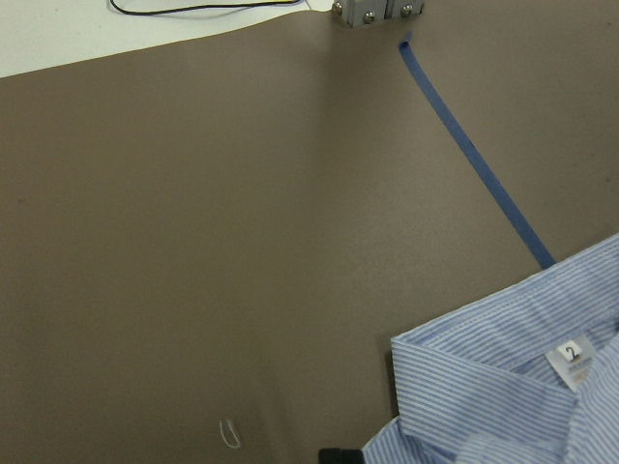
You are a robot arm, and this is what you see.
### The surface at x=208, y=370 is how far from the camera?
8.7 inches.

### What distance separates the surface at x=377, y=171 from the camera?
11.3 inches.

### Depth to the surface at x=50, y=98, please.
12.3 inches.

